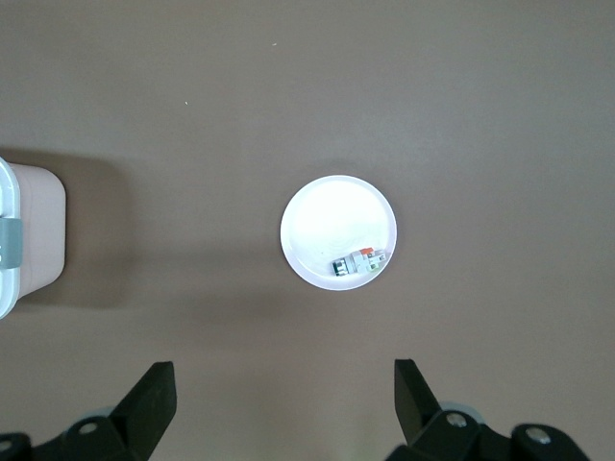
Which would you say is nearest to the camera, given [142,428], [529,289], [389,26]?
[142,428]

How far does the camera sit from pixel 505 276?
608mm

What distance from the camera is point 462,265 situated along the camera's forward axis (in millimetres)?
608

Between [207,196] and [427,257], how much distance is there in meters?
0.373

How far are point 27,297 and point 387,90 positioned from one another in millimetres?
695

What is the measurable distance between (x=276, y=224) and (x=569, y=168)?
47.5cm

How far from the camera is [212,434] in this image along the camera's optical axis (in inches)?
25.92

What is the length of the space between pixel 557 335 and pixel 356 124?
487mm

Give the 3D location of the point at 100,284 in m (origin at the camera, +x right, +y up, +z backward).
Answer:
(-0.357, -0.090, -0.629)

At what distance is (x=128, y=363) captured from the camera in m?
0.645

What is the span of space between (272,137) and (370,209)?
0.194 metres

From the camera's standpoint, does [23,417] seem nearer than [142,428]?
No

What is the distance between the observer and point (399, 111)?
581mm

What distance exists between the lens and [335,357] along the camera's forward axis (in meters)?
0.633

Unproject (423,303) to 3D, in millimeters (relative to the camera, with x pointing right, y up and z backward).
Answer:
(189, -118, -617)

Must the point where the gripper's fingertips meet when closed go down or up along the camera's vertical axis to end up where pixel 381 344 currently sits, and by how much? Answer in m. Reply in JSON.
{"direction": "down", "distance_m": 0.130}

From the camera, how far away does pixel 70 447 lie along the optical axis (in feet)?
0.315

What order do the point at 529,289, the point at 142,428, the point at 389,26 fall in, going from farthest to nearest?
the point at 529,289, the point at 389,26, the point at 142,428

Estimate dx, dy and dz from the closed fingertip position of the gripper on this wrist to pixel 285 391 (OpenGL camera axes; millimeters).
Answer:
(-31, -217, -480)

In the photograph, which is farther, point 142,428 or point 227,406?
point 227,406

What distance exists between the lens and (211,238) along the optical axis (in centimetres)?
61.4

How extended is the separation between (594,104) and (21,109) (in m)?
0.907

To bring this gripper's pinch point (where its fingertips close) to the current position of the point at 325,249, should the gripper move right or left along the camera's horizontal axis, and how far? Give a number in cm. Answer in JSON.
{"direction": "right", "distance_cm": 3.6}

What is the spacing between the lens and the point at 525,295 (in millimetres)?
611

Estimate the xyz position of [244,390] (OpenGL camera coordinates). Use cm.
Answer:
(-11.4, -27.6, -64.6)

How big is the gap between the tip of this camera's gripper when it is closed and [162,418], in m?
0.052

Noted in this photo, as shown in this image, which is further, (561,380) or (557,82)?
(561,380)
